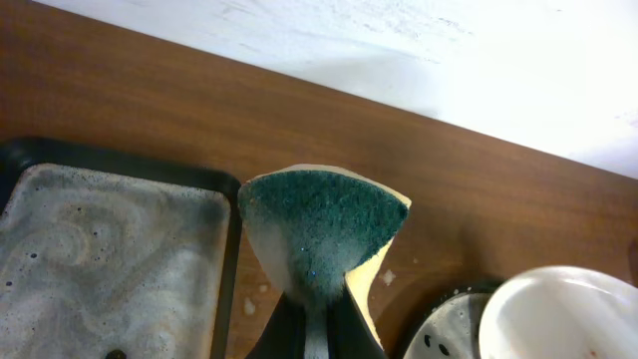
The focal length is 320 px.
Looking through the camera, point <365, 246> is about 9 cm away.
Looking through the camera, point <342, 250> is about 8 cm away.
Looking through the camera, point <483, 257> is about 43 cm away.
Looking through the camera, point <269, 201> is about 9 cm away.
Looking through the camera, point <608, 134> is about 53 cm away.
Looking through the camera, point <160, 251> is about 28 cm away.
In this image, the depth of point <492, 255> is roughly 44 cm.
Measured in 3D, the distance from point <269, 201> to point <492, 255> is 44 cm.
